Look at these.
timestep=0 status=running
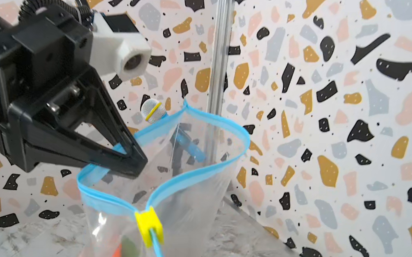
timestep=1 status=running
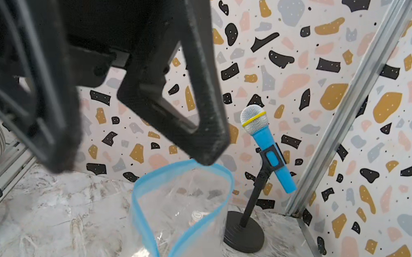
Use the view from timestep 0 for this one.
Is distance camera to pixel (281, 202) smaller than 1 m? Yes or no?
Yes

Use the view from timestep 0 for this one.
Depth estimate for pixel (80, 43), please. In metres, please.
0.178 m

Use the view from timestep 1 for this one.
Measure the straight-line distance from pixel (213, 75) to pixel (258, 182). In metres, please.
0.508 m

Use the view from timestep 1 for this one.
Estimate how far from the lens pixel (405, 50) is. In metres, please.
0.636 m

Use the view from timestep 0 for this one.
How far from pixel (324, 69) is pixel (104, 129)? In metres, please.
0.510 m

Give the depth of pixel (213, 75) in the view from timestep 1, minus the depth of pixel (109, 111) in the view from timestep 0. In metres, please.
-0.086 m

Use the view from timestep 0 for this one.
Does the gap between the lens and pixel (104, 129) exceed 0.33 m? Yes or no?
No

